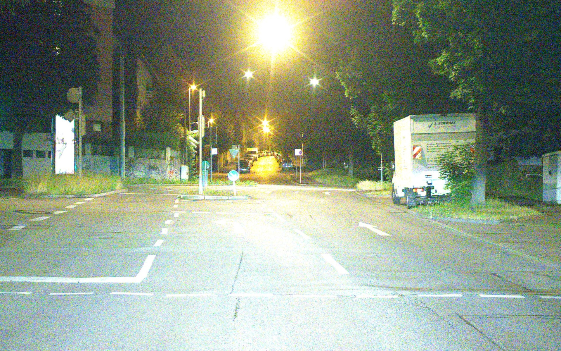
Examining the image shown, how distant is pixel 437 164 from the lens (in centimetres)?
3152

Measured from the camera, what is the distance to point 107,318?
383 inches

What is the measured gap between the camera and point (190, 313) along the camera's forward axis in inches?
399

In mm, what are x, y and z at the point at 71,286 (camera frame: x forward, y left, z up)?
(12319, 2545, -1394)

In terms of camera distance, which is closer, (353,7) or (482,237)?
(482,237)

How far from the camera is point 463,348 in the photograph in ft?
27.6

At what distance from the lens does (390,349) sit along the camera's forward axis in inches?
331

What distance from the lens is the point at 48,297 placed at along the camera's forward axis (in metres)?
11.3

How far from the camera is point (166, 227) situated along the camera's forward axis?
22.4 m

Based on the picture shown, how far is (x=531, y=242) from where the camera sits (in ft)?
64.5

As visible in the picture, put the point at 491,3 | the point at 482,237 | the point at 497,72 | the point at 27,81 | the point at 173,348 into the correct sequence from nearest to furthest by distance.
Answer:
the point at 173,348
the point at 482,237
the point at 491,3
the point at 497,72
the point at 27,81

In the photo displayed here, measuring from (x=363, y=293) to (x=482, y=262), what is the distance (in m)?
4.51

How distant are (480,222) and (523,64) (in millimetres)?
4362

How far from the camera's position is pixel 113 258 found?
616 inches

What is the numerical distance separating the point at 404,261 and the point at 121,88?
5949cm

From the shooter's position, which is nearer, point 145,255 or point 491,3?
point 145,255

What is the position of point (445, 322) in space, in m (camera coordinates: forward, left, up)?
(9.67, -1.61, -1.45)

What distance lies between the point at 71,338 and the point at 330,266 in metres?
6.71

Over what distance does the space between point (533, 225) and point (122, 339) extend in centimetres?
1673

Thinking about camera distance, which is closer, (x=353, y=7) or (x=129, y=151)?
(x=353, y=7)

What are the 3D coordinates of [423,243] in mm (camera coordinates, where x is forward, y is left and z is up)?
(19555, -2822, -1378)

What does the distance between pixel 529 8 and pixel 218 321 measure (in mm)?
18120

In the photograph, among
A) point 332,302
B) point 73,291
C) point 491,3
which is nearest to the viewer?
point 332,302
